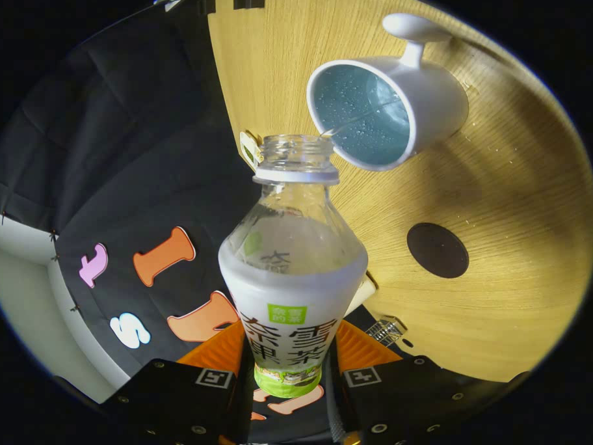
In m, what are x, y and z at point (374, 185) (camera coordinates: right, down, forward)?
(0.123, -0.068, 0.316)

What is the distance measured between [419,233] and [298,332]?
11.31 inches

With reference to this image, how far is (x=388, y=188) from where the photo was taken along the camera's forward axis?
29.6 centimetres

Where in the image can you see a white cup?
(384, 110)

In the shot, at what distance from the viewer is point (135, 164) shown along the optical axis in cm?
88.8

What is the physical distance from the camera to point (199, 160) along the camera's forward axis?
88.4 centimetres

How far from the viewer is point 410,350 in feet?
1.840

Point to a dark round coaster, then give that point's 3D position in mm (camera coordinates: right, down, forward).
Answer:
(437, 249), at (216, 45, 271)

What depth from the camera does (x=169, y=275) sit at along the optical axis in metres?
0.706

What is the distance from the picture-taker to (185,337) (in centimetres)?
61.9

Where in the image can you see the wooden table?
[519, 202]

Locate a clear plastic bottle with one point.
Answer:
(291, 274)

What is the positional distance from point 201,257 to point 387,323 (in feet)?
2.252

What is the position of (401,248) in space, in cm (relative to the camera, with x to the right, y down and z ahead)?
(19.0, 5.1, 35.0)

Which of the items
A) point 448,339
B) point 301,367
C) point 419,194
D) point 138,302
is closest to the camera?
point 301,367

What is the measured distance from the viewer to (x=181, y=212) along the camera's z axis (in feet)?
2.617

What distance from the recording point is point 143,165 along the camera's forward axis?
884 mm

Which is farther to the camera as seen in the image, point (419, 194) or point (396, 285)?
point (396, 285)

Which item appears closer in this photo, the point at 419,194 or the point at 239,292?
the point at 239,292

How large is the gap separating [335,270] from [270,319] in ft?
0.108

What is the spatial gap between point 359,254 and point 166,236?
88.2 centimetres
